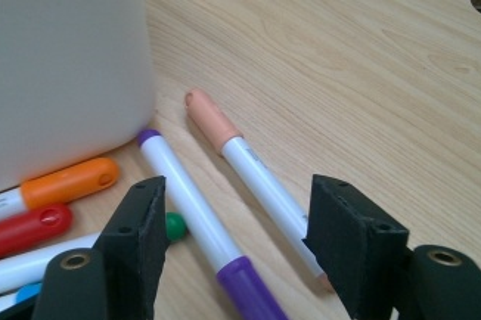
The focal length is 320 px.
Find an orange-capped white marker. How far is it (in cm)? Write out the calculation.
Location: (289, 217)
Endpoints: (254, 195), (275, 178)
Span in pixels = sqrt((275 - 254)^2 + (195 - 178)^2) = 27 px
Actual span ≈ 1.3 cm
Distance from the camera = focal length * actual span / span in pixels = 320 * 1.3 / 27 = 15.4 cm
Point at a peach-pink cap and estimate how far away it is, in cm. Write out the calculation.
Location: (216, 126)
Endpoints: (199, 127), (219, 110)
Span in pixels = sqrt((219 - 199)^2 + (127 - 110)^2) = 26 px
Actual span ≈ 1.5 cm
Distance from the camera = focal length * actual span / span in pixels = 320 * 1.5 / 26 = 18.5 cm
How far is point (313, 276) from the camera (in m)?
0.149
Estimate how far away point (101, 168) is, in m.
0.163
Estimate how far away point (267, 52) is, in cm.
23.1
